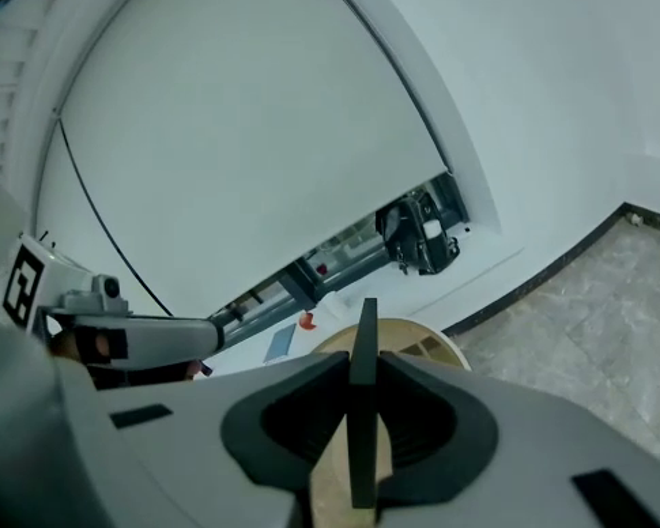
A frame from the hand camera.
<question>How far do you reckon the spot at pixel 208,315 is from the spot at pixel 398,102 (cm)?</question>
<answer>139.1 centimetres</answer>
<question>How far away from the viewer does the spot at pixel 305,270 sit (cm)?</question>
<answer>121.3 centimetres</answer>
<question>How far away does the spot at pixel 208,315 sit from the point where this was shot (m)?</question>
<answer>1.125 metres</answer>
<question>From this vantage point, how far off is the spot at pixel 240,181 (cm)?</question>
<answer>80.0 centimetres</answer>
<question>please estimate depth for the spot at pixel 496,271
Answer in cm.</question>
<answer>66.9 centimetres</answer>
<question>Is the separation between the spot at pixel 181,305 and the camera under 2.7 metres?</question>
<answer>Yes</answer>
